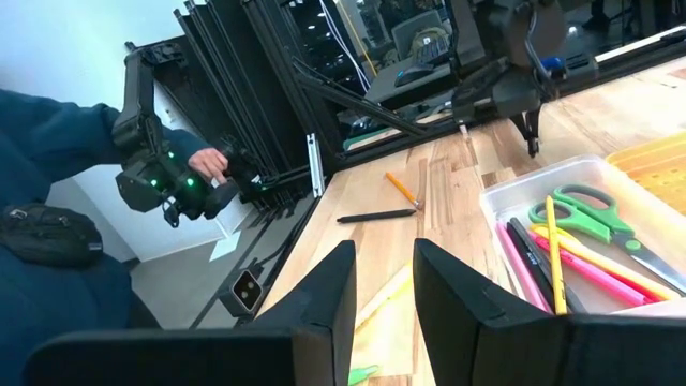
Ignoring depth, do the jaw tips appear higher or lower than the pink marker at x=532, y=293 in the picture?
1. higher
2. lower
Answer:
1
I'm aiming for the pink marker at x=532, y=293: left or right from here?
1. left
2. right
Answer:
2
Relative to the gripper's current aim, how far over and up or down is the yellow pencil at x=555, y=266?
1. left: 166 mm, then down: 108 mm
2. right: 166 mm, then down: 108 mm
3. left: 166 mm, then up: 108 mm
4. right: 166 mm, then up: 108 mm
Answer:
2
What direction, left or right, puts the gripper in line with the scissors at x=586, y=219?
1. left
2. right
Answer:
2
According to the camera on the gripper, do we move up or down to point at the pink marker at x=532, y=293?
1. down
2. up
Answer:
1
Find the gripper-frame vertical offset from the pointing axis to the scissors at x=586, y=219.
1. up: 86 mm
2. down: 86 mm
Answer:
2
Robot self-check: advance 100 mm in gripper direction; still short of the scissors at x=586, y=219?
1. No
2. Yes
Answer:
2
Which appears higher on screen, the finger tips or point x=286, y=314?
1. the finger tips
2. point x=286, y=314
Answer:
1
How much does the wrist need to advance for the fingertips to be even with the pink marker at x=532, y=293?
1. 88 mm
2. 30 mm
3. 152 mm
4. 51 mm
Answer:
3
